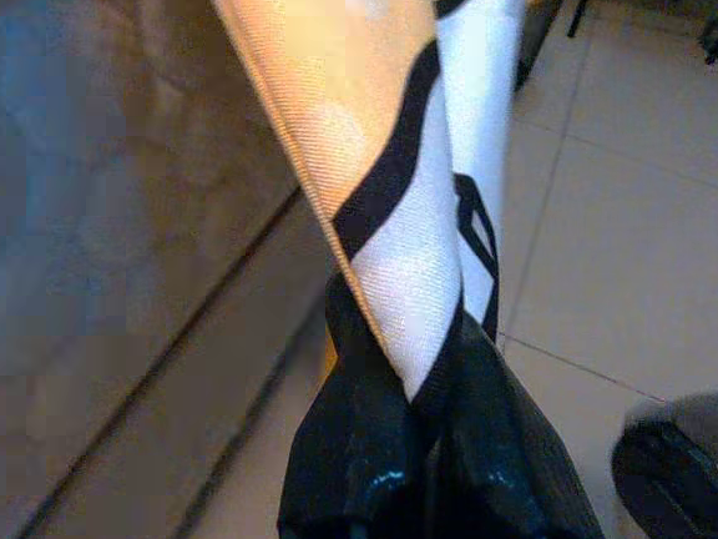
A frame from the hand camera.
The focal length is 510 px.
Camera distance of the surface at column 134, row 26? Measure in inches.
It's roughly 8.2 inches from the lens.

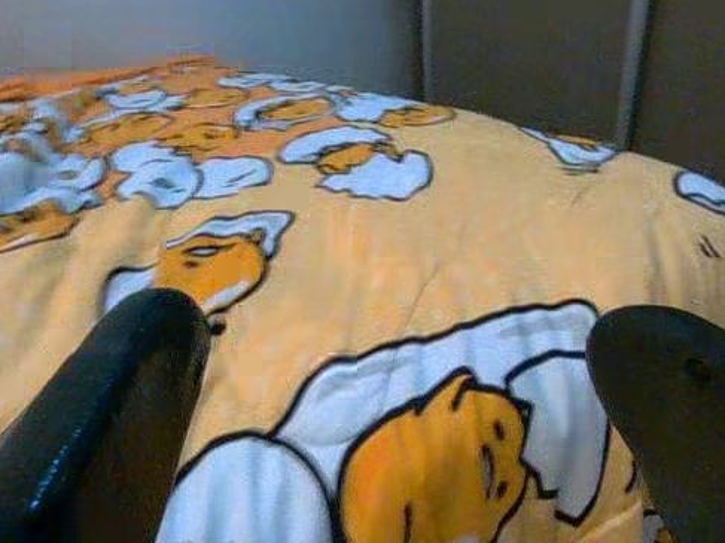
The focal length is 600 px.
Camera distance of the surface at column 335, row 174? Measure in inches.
It's roughly 24.7 inches from the lens.

